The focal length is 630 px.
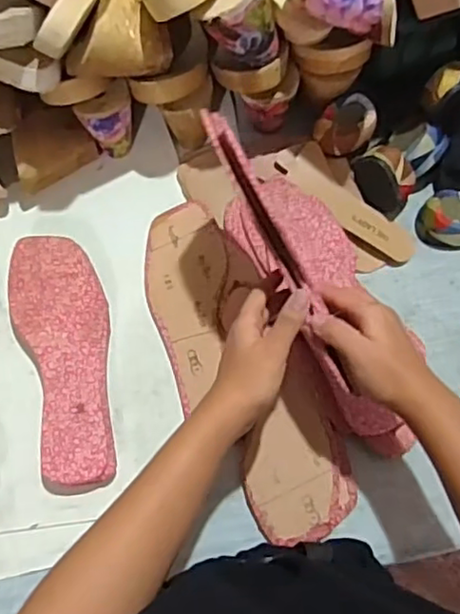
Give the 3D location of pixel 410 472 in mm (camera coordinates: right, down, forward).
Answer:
(164, 152, 576)

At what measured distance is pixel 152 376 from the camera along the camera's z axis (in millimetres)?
606

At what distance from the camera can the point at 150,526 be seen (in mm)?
387

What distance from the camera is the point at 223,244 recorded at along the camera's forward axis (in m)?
0.632

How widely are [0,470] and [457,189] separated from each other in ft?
1.742

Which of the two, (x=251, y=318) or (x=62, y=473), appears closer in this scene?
(x=251, y=318)

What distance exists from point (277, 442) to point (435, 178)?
0.333 meters

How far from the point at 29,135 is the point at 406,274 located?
0.405 m

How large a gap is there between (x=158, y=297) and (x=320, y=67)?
0.266 metres

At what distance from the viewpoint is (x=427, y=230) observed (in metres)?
0.652

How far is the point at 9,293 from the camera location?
605mm

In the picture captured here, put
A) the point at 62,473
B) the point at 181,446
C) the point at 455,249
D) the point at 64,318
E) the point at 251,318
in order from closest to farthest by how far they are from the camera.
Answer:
the point at 181,446, the point at 251,318, the point at 62,473, the point at 64,318, the point at 455,249

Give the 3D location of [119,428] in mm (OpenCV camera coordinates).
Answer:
(-104, 114, 580)

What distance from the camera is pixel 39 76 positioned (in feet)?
1.784

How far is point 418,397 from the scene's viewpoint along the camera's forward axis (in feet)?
1.472

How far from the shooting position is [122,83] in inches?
24.09

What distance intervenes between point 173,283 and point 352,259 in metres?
0.178

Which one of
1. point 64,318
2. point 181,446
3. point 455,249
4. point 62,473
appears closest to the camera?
point 181,446

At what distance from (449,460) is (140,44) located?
16.55 inches

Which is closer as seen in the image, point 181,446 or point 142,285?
point 181,446

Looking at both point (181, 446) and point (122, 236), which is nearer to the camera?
point (181, 446)

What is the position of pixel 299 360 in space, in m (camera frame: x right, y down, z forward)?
(0.064, 0.050, 0.580)

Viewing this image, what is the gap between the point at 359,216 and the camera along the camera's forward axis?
67.1cm
